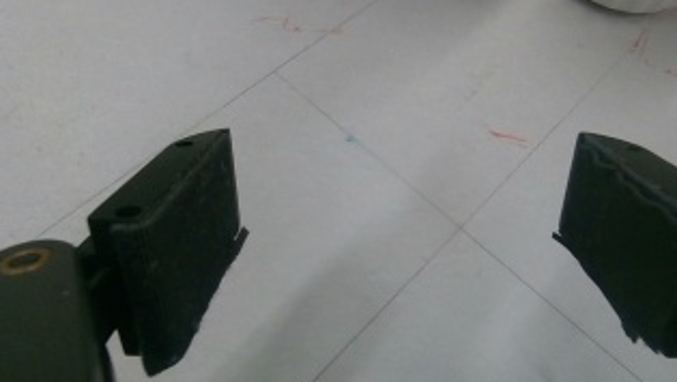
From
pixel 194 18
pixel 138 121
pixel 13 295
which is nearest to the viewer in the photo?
pixel 13 295

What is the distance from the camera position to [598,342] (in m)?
0.131

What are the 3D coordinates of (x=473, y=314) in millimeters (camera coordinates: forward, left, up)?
(136, -41, -37)

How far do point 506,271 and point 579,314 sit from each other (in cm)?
2.5

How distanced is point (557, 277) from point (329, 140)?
0.290 feet

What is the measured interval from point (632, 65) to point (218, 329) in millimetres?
184

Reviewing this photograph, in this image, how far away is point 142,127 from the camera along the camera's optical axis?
0.558ft

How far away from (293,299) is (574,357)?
84 mm

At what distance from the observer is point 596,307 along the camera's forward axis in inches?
5.36

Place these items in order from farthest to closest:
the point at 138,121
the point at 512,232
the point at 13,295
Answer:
the point at 138,121 → the point at 512,232 → the point at 13,295

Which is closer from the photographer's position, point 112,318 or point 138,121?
point 112,318

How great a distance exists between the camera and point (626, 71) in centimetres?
18.0

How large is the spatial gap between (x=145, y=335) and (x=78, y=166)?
0.104 m

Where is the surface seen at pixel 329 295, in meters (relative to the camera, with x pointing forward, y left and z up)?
(0.140, 0.002, -0.031)

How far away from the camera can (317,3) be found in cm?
20.0

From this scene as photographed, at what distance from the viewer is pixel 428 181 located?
15.9 centimetres

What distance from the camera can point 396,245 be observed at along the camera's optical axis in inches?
5.80

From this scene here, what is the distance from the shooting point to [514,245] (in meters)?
0.146

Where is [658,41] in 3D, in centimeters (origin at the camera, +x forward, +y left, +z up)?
(18.7, -13.4, 6.3)

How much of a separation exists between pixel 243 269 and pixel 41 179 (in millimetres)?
76

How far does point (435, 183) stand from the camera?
6.22 inches

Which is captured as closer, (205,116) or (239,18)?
(205,116)

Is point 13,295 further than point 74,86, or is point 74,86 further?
point 74,86
